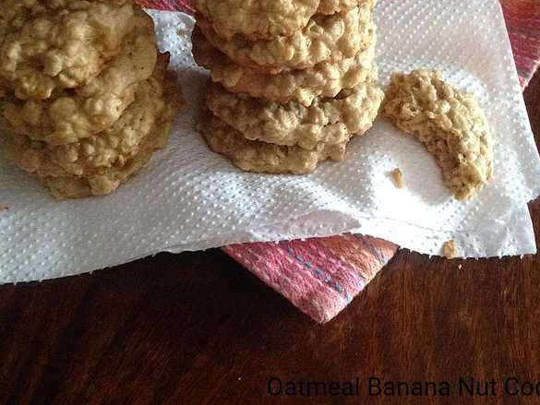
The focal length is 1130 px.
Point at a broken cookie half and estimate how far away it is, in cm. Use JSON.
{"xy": [444, 127], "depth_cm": 47.0}
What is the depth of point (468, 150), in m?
0.468
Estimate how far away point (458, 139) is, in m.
0.469
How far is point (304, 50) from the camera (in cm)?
40.8
